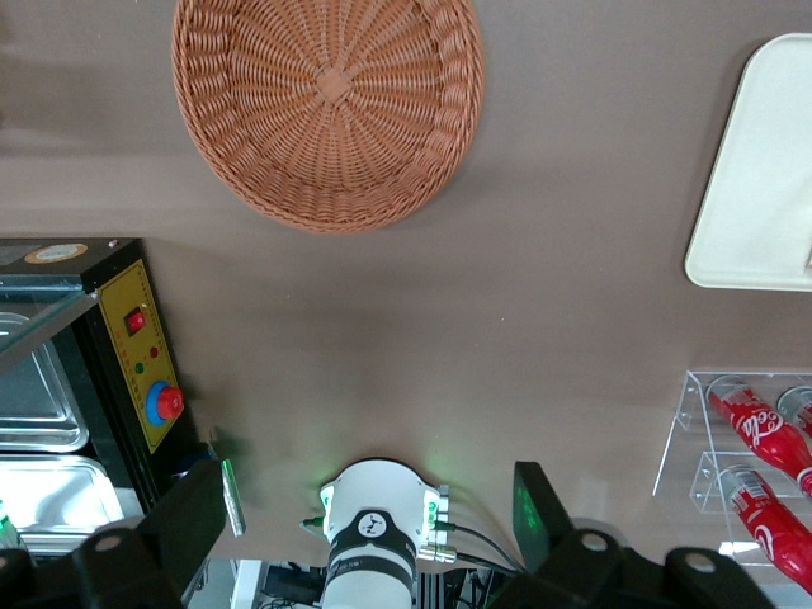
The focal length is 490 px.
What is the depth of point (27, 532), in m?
0.704
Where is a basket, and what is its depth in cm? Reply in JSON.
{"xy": [331, 109], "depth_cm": 51.1}
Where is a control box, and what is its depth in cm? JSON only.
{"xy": [132, 367], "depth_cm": 57.7}
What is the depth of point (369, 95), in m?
0.504
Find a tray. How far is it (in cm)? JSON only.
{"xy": [761, 166], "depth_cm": 52.9}
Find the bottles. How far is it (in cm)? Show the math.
Position in the image: (761, 437)
Endpoints: (754, 452), (783, 418)
Size in pixels = √((783 − 754)² + (452 − 418)²) = 45 px
Actual size ≈ 5.0 cm
Distance = focal length × actual size / size in pixels = 490 × 5.0 / 45 = 54.4 cm
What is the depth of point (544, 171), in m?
0.543
